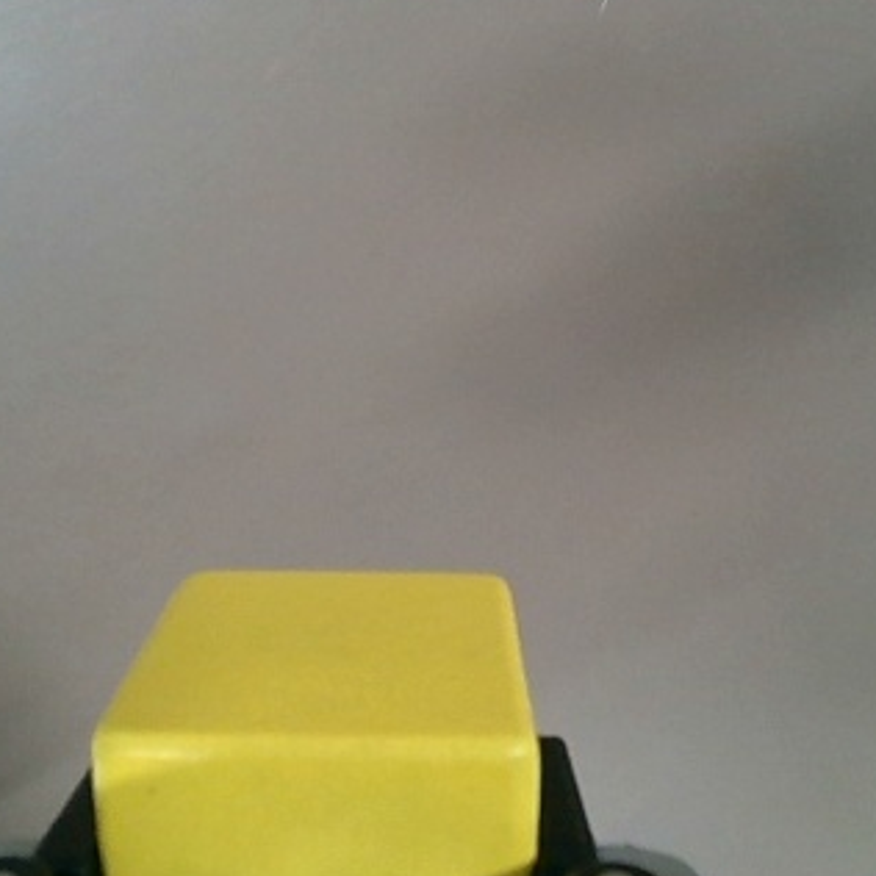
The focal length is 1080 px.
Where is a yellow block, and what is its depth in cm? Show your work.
Location: (317, 736)
Endpoints: (101, 820), (536, 820)
Apparent size = 536 - 101 = 435 px
Real size ≈ 4.9 cm
Depth = focal length × real size / apparent size = 1080 × 4.9 / 435 = 12.2 cm
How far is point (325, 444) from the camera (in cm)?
46.5
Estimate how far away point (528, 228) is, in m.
0.44
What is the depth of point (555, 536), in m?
0.49
